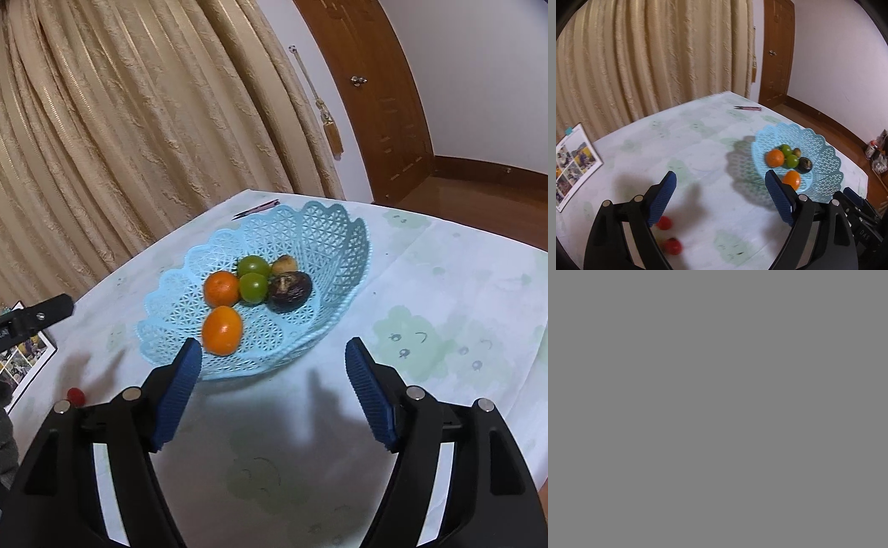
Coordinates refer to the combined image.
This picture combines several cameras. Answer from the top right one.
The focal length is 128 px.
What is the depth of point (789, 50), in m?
1.566
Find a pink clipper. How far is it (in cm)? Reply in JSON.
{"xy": [748, 108], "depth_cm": 46.2}
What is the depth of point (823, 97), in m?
1.648
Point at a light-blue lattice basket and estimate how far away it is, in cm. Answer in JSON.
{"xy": [825, 166], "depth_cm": 21.4}
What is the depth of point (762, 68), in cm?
138.7
